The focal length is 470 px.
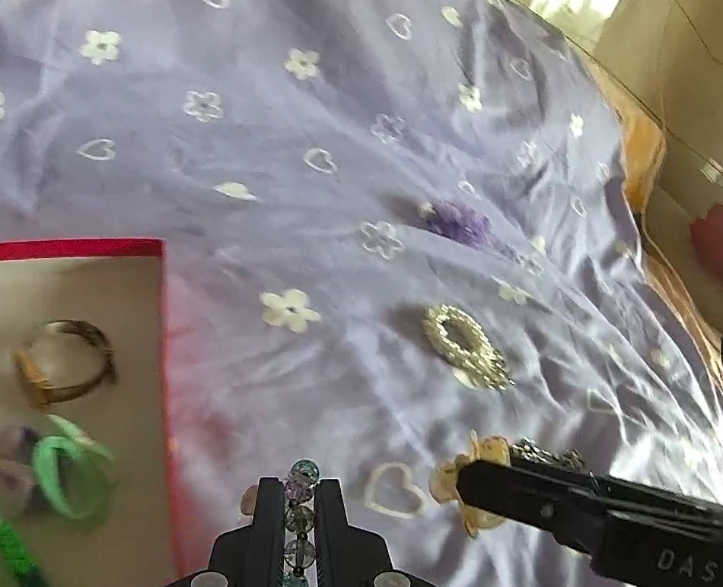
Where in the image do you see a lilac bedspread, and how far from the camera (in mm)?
[242, 103], 514 mm

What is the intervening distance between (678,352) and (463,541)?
0.662 metres

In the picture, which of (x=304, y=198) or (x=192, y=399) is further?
(x=304, y=198)

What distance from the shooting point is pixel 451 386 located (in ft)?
1.109

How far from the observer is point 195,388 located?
0.255 metres

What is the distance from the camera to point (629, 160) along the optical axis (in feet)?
3.565

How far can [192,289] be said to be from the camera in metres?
0.320

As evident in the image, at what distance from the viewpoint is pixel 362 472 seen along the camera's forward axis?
0.249m

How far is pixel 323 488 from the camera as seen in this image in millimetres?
106

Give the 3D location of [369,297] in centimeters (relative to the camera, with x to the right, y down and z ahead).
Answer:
(0.6, 0.3, 37.8)

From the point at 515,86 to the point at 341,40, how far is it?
0.301 metres

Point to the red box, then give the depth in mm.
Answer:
(166, 361), 262 mm

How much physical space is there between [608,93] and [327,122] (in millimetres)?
781

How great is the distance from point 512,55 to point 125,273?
684 millimetres

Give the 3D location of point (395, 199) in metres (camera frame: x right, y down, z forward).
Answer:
(0.041, -0.111, 0.548)

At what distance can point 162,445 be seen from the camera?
8.43 inches

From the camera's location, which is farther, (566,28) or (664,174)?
(566,28)

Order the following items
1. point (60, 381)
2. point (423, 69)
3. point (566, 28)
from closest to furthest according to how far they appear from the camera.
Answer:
point (60, 381) < point (423, 69) < point (566, 28)

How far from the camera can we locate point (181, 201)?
1.258 ft
